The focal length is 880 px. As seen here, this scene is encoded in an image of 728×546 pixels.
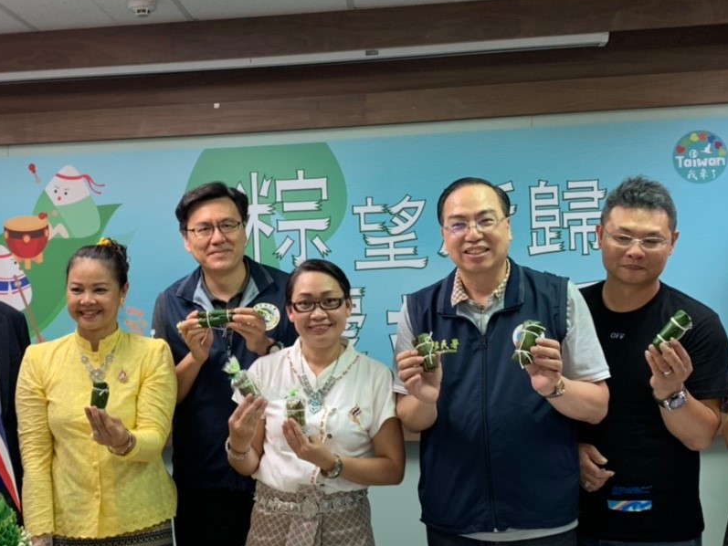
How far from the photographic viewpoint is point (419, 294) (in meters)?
2.54

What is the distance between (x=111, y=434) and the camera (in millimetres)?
2257

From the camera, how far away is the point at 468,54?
12.4ft

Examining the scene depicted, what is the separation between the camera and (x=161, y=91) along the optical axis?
3831 millimetres

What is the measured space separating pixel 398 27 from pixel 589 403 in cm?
200

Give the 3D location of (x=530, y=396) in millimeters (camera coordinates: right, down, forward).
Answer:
(430, 325, 2354)

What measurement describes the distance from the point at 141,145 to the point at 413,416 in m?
2.08

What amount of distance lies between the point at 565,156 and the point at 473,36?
25.3 inches

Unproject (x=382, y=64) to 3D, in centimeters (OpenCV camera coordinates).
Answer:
(7, -90, 385)

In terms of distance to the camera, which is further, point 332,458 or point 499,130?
point 499,130

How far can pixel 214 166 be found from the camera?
384cm

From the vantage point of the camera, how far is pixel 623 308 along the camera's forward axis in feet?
8.43

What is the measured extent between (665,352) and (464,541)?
721 millimetres

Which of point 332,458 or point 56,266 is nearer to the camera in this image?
point 332,458

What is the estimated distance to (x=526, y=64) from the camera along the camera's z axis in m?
3.86

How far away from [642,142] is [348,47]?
1.30m

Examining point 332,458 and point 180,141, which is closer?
point 332,458

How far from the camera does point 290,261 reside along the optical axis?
386cm

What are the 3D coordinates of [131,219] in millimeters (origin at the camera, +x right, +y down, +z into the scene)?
(-1036, -238, 3845)

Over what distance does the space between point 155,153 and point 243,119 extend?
1.39ft

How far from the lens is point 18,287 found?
12.6 feet
